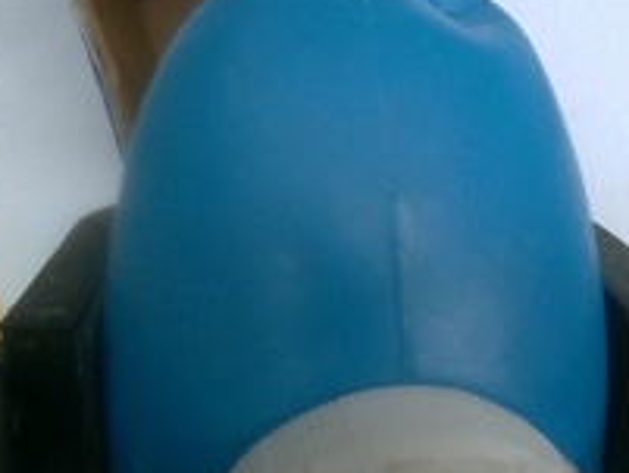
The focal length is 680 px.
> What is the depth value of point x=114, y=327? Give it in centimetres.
About 8.0 centimetres.
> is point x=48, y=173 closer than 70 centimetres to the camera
Yes.
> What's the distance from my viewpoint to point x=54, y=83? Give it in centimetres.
About 37.6 centimetres.
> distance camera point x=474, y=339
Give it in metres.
About 0.073 metres.
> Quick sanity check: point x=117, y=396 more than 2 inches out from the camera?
Yes.
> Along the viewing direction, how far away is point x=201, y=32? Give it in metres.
About 0.084 metres.
